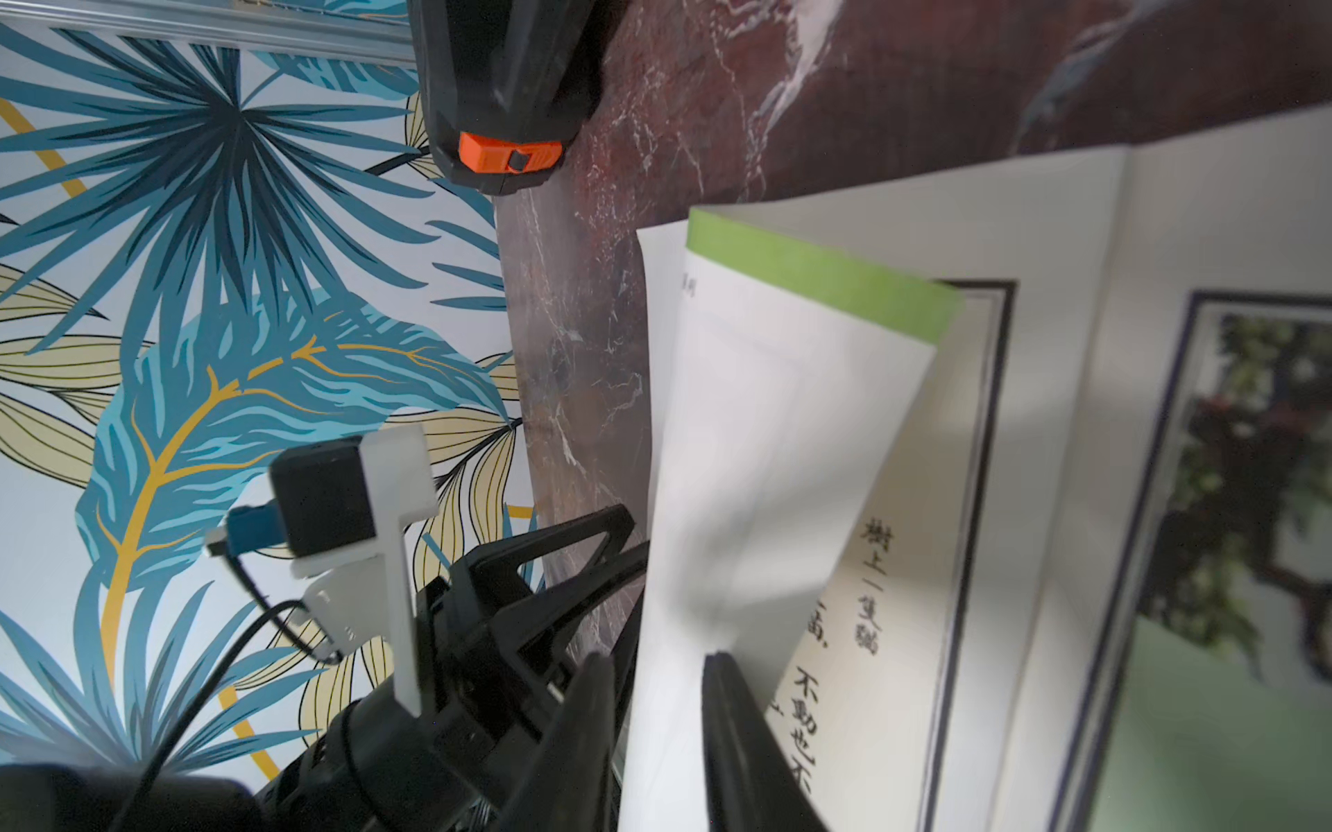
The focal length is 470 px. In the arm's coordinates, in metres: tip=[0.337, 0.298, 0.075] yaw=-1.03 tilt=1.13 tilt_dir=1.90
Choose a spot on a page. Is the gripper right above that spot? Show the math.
Page: pixel (1190, 544)
Going straight down, the gripper lands at: (875, 591)
Offset right in the picture ≈ 0.048 m
Offset up in the picture ≈ 0.039 m
Picture right, in the arm's axes = (cos(yaw), sin(yaw)) = (cos(-1.03), sin(-1.03)) = (0.515, -0.857)
Picture up, in the arm's axes = (-sin(yaw), cos(yaw)) = (0.857, 0.515)
Move = offset right × picture right + offset up × picture up = 0.048 × (0.515, -0.857) + 0.039 × (0.857, 0.515) = (0.058, -0.021) m
New position = tip + move = (0.337, 0.298) + (0.058, -0.021) = (0.395, 0.277) m
Distance to move = √(0.058² + (-0.021)²) = 0.062 m
Lined up (within 0.02 m)? 0.062 ≥ 0.02, so no
